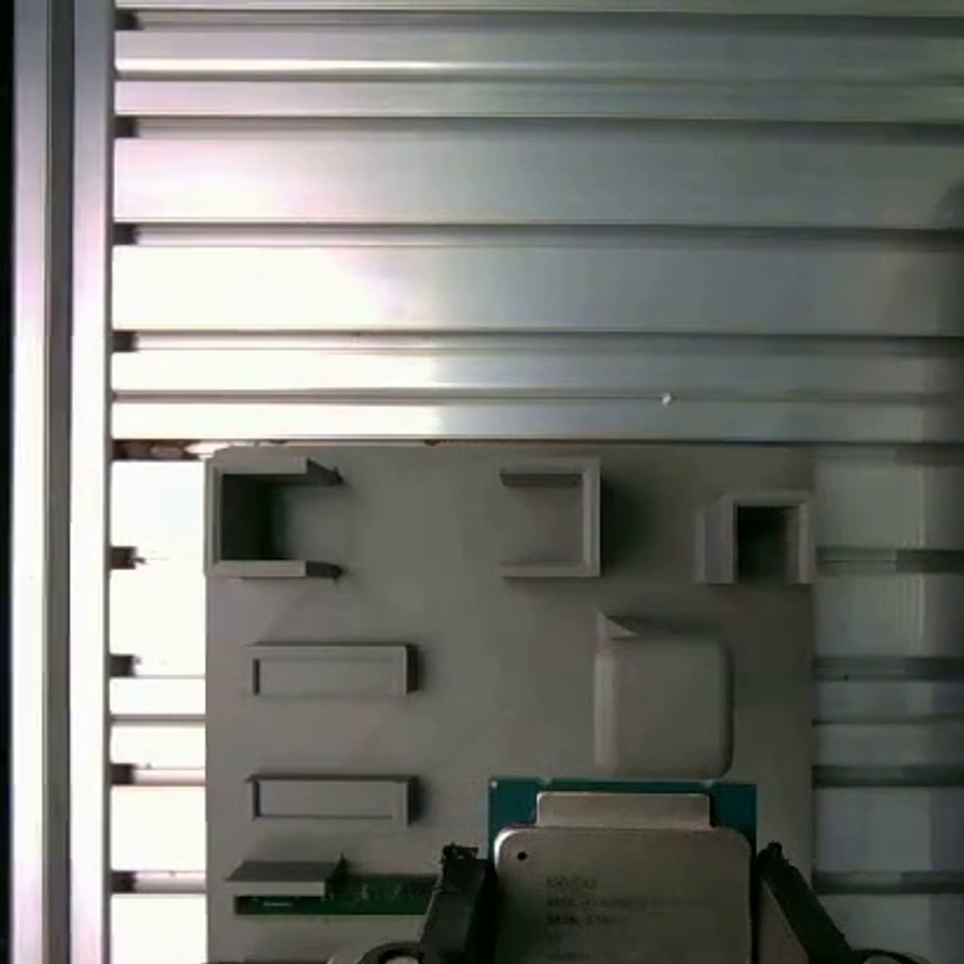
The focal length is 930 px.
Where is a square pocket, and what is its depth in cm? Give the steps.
Location: (661, 701)
Edge pixels: (594, 696), (729, 696)
Size in the image = 729 - 594 = 135 px
Actual size ~ 2.8 cm
Depth = focal length * actual size / size in the image = 930 * 2.8 / 135 = 19.3 cm
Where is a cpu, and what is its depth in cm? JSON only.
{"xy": [617, 958], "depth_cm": 14.9}
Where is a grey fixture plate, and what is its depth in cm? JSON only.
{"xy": [458, 608], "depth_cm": 33.0}
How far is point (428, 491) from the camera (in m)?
0.331
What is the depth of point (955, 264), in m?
0.338
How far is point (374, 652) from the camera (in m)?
0.319
